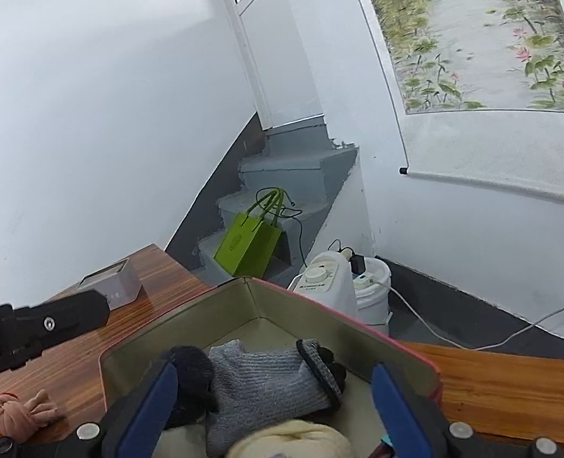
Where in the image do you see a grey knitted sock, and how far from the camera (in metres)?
[265,395], 0.189 metres

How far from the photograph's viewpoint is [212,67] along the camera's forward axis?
6.331ft

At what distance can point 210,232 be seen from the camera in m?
2.116

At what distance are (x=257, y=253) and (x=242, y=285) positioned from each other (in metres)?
0.921

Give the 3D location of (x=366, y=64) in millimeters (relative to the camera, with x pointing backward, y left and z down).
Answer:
(-1101, -318, -637)

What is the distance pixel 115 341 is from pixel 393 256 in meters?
1.262

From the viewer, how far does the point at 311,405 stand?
7.25 inches

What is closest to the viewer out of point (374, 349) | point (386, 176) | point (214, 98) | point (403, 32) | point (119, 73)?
point (374, 349)

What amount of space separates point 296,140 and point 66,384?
173.7 cm

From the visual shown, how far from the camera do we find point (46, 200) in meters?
1.581

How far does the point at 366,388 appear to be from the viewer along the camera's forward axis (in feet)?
0.717

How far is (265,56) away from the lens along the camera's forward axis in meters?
1.838

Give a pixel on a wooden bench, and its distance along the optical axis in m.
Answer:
[530, 395], 0.410 m

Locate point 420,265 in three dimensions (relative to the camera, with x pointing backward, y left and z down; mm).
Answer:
(-1270, -579, 139)

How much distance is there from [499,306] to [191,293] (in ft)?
3.388

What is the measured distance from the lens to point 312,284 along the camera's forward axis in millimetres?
591

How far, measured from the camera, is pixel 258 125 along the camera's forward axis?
7.044 feet

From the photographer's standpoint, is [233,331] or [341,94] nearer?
[233,331]

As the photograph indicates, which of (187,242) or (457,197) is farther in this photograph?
(187,242)
